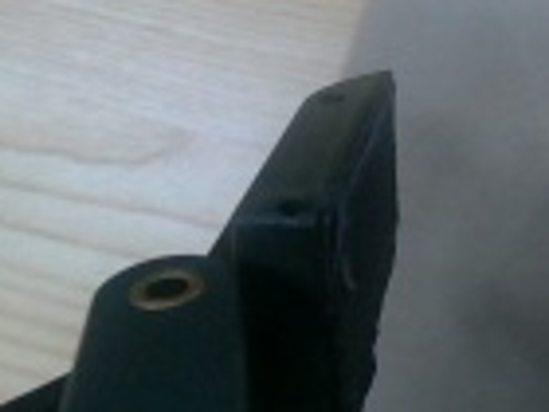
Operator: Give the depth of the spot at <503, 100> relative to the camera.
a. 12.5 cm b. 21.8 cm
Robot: a
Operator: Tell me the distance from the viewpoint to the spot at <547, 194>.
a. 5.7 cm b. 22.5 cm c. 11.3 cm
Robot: c
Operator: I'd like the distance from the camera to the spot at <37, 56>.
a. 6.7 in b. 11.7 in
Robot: a
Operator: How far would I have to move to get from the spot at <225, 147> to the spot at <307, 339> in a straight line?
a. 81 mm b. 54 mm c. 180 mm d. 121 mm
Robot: a
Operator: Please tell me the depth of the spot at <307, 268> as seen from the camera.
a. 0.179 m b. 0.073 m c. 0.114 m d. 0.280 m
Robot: b
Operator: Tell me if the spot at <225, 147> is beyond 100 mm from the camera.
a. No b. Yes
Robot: b
